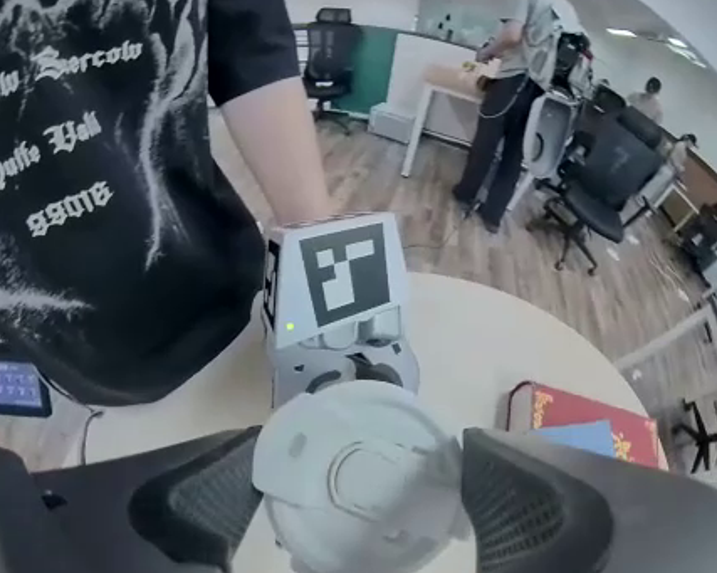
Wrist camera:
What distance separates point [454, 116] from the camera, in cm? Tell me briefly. The camera sees point [454, 116] at a depth of 212 centimetres.
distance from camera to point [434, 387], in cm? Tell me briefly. The camera is separated from point [434, 387] by 30 centimetres.
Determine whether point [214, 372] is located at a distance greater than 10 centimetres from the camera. yes
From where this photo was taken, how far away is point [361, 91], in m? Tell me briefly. Point [361, 91] has a depth from the camera of 2.17 metres.
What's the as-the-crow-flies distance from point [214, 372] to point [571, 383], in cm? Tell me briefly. The 3D distance between point [214, 372] and point [571, 383] comes to 51 centimetres.
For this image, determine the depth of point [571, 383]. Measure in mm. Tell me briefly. In this image, the depth of point [571, 383] is roughly 307 millimetres.
